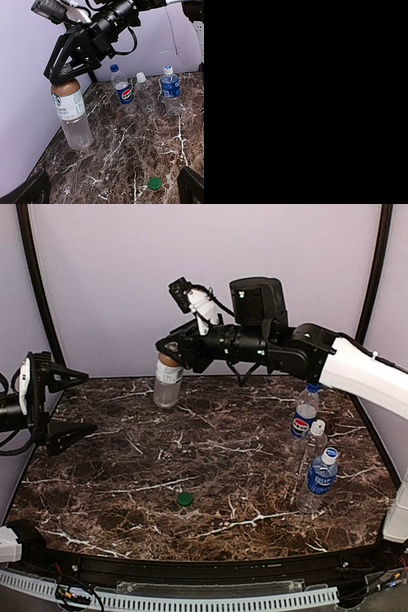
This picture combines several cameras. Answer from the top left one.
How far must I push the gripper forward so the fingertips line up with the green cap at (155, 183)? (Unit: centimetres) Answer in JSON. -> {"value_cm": 19.2}
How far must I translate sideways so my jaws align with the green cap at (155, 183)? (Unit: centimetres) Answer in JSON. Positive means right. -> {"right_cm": 12.5}
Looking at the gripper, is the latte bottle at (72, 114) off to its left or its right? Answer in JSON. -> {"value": "left"}
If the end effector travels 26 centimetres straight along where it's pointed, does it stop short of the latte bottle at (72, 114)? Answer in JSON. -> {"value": false}
